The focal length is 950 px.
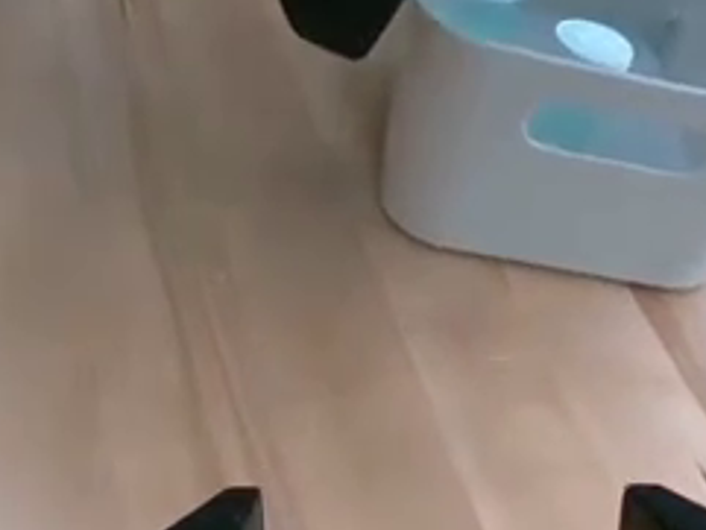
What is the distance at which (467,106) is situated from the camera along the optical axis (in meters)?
0.285

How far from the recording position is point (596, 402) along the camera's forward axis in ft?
0.954

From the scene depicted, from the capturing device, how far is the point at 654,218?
30.7 centimetres

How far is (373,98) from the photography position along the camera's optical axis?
15.16 inches

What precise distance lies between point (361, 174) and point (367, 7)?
10.3cm

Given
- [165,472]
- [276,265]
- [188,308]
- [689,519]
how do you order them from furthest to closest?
1. [276,265]
2. [188,308]
3. [165,472]
4. [689,519]

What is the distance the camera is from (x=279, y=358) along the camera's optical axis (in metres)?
0.279

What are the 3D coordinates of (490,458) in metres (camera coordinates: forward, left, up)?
(0.267, -0.039, -0.055)

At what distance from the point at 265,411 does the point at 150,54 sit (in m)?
0.176

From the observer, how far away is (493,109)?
0.283 meters

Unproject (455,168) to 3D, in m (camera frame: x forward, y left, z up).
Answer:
(0.301, -0.032, 0.029)

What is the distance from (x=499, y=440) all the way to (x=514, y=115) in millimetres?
95

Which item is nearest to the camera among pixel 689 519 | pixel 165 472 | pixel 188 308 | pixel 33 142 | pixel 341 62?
pixel 689 519

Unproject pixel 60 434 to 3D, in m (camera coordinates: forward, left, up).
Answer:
(0.246, 0.076, -0.044)

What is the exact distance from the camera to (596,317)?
31.9 cm

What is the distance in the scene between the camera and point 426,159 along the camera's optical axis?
30.6 cm

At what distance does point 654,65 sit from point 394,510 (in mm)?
272

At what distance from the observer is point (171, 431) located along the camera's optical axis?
25.3 centimetres

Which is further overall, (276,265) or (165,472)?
(276,265)

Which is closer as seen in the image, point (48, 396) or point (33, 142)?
point (48, 396)

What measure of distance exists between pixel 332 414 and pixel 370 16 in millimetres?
107

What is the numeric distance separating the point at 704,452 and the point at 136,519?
169 mm

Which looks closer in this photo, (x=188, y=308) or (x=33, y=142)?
(x=188, y=308)
